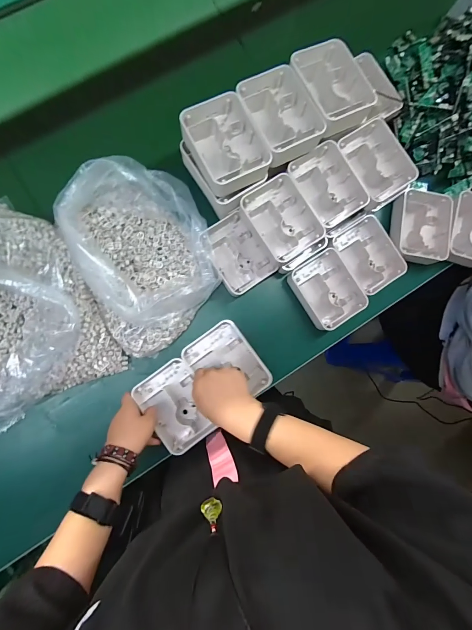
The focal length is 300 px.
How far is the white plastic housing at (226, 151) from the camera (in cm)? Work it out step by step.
Edge pixels: (202, 102), (248, 186)
True size ~ 14.7 cm
Apparent size = sqrt((248 - 202)**2 + (186 - 102)**2) = 96 px
Depth = focal length * true size / apparent size = 300 * 14.7 / 96 = 45.9 cm
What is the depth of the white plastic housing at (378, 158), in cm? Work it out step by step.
Edge pixels: (357, 129), (397, 196)
True size ~ 13.7 cm
Apparent size = sqrt((397 - 357)**2 + (196 - 129)**2) = 78 px
Depth = focal length * true size / apparent size = 300 * 13.7 / 78 = 52.7 cm
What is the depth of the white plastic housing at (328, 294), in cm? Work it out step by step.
Edge pixels: (307, 262), (347, 320)
True size ~ 13.3 cm
Apparent size = sqrt((347 - 307)**2 + (320 - 262)**2) = 70 px
Depth = focal length * true size / apparent size = 300 * 13.3 / 70 = 57.0 cm
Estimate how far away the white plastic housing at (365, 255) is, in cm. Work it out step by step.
Edge pixels: (351, 226), (390, 283)
True size ~ 13.0 cm
Apparent size = sqrt((390 - 351)**2 + (283 - 226)**2) = 69 px
Depth = focal length * true size / apparent size = 300 * 13.0 / 69 = 56.5 cm
